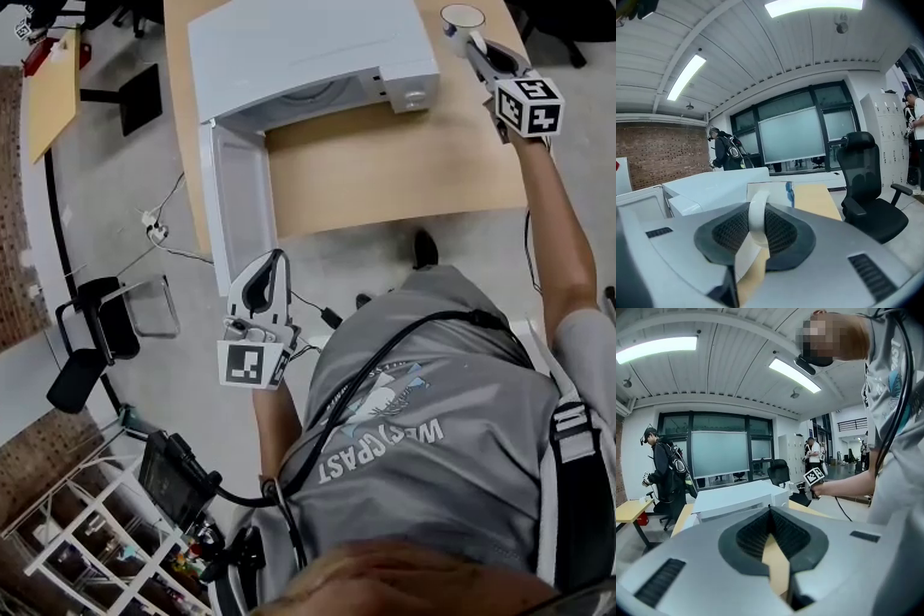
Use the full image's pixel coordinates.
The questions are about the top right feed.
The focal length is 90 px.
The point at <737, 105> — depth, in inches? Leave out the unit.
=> 97.5
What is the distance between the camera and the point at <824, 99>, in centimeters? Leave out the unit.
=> 209.6
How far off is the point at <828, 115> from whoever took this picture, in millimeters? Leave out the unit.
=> 2081
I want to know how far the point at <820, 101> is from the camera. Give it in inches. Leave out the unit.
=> 84.2
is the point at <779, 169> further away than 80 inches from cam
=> yes
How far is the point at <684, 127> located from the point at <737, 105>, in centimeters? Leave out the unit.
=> 193.4
